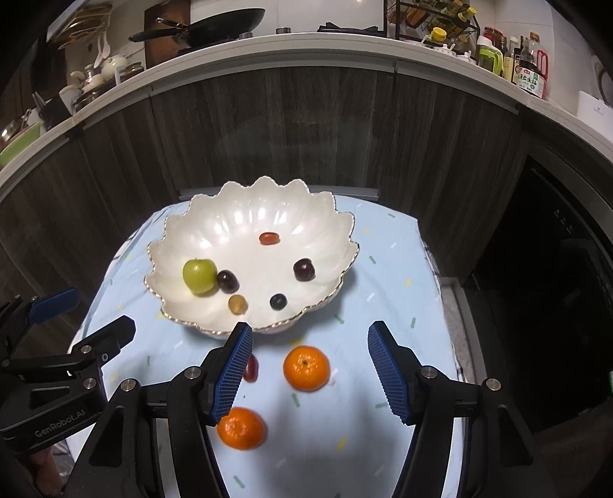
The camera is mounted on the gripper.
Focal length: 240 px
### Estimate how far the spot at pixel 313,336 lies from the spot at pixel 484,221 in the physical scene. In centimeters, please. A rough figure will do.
Approximately 66cm.

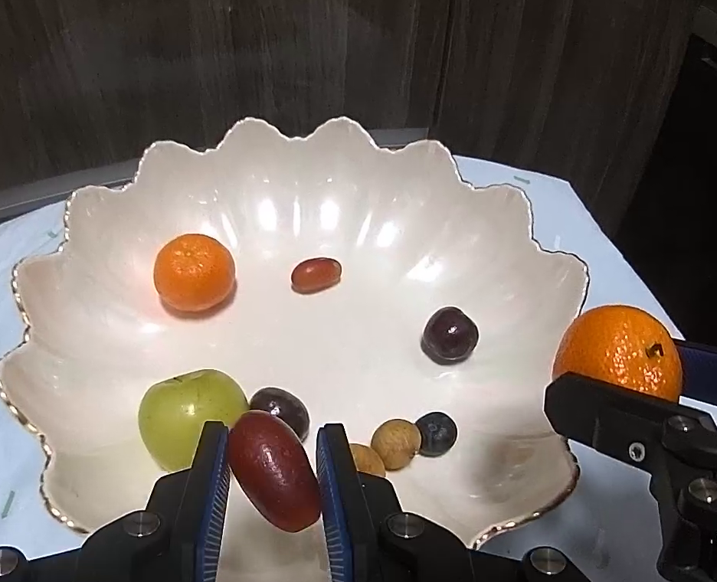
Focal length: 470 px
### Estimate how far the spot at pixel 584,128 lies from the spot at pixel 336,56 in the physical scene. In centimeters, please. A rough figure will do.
Approximately 40cm.

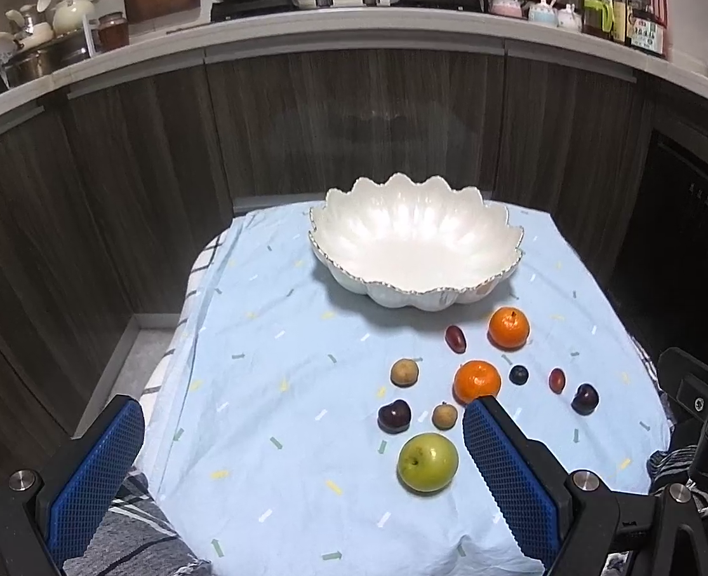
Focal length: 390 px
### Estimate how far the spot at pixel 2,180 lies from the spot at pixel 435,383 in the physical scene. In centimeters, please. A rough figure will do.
Approximately 79cm.

